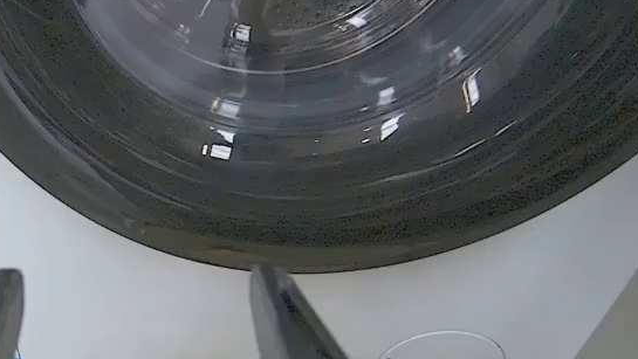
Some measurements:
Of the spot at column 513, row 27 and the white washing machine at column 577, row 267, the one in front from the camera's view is the spot at column 513, row 27.
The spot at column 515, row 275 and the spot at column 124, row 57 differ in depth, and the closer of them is the spot at column 124, row 57.
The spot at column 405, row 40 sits 0.424 m from the camera.
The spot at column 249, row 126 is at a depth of 0.418 m.
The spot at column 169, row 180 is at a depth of 0.386 m.
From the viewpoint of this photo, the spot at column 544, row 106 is 0.382 m away.
